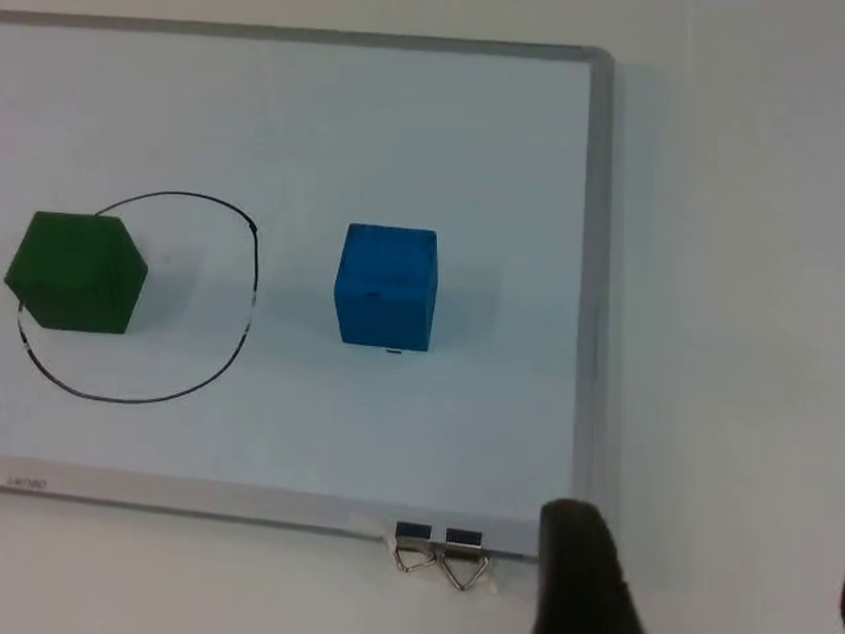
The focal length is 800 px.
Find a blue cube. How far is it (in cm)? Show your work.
Location: (384, 285)
Endpoints: (379, 346), (392, 227)
Size in pixels = √((392 − 379)² + (346 − 227)²) = 120 px
True size ≈ 6.8 cm
Distance = focal length × true size ÷ size in pixels = 800 × 6.8 ÷ 120 = 45.3 cm
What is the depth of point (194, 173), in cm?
53.9
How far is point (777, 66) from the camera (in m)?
0.582
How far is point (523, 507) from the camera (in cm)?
40.2
